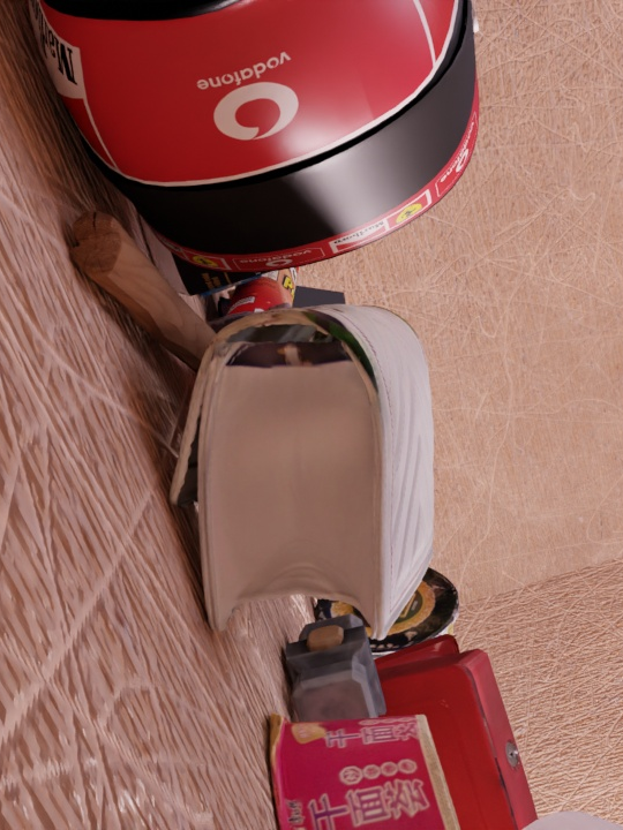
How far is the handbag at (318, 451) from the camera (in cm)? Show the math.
Endpoints: (375, 306), (375, 639)
Actual size ≈ 16.1 cm
Size in pixels = 639 − 306 = 333 px
Focal length ≈ 1060 px
Depth = focal length × actual size ÷ size in pixels = 1060 × 16.1 ÷ 333 = 51.2 cm
